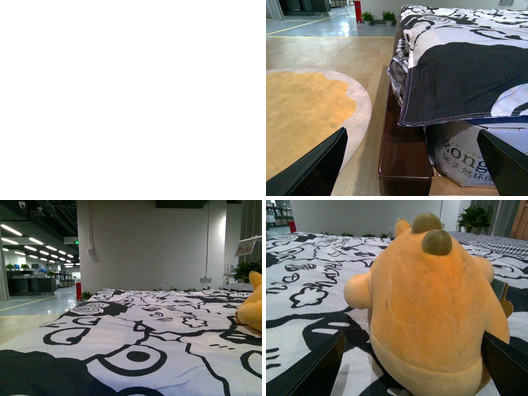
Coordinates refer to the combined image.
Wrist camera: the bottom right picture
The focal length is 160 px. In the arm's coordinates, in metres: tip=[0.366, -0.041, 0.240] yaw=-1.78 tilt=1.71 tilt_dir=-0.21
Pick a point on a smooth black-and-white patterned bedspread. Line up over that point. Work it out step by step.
Smooth black-and-white patterned bedspread: pixel (303, 273)
Where the gripper would land: (409, 335)
Error right in the image ≈ -0.244 m
Error up in the image ≈ 0.317 m
Image right, in the arm's axes = (cos(yaw), sin(yaw)) = (cos(-1.78), sin(-1.78)) = (-0.208, -0.978)
Image up, in the arm's axes = (-sin(yaw), cos(yaw)) = (0.978, -0.208)
Move = error right × image right + error up × image up = -0.244 × (-0.208, -0.978) + 0.317 × (0.978, -0.208) = (0.361, 0.173) m
Target = tip + move = (0.366, -0.041) + (0.361, 0.173) = (0.727, 0.132) m
Length of the move = √(0.361² + 0.173²) = 0.400 m
Lined up before the move (within 0.02 m)? 0.400 ≥ 0.02, so no
